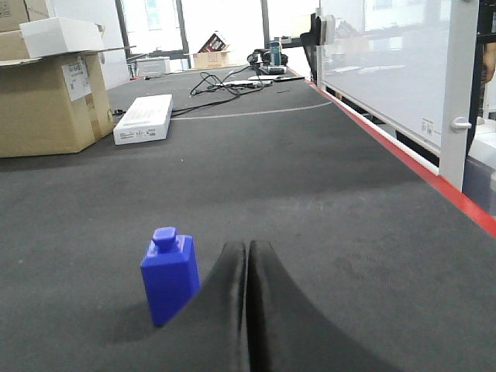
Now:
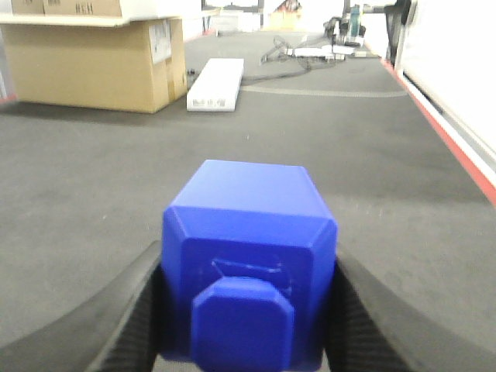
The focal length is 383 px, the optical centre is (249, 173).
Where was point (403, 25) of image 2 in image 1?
[318, 46]
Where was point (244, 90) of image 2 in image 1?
[175, 119]
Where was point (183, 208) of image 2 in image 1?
moved
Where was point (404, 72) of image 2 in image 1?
[327, 87]
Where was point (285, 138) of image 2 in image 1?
[220, 155]
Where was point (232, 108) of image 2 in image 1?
[164, 136]
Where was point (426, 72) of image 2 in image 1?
[345, 81]
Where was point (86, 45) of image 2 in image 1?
out of view
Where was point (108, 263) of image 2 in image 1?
[25, 309]
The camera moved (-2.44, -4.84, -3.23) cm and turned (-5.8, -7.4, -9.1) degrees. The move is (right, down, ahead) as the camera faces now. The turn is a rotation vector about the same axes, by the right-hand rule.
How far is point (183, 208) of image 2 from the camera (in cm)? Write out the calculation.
In image 1: it moved, so can't triangulate
Estimated depth ≈ 10.4 cm
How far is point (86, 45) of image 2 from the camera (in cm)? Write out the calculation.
In image 1: out of view, so can't triangulate
Estimated depth ≈ 104.6 cm
